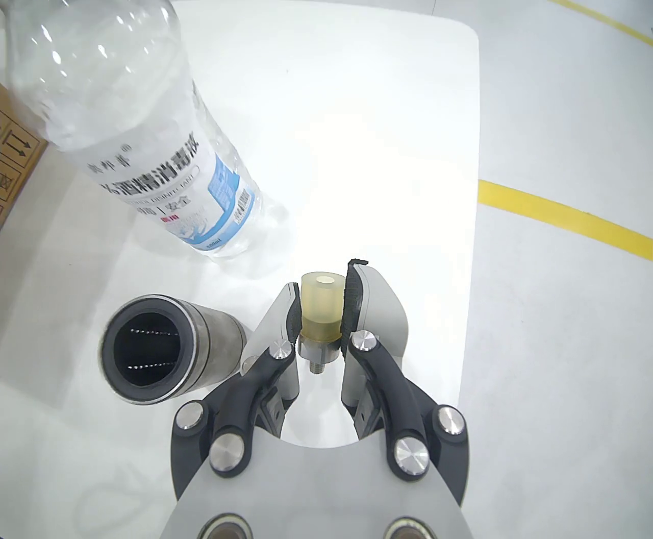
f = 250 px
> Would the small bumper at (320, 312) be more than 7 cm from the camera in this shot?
yes
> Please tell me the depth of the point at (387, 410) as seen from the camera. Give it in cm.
6.7
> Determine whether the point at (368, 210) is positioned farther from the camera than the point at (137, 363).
yes
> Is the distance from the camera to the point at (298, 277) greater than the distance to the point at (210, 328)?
yes
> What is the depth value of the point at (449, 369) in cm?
17.7
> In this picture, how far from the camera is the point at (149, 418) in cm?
17.4
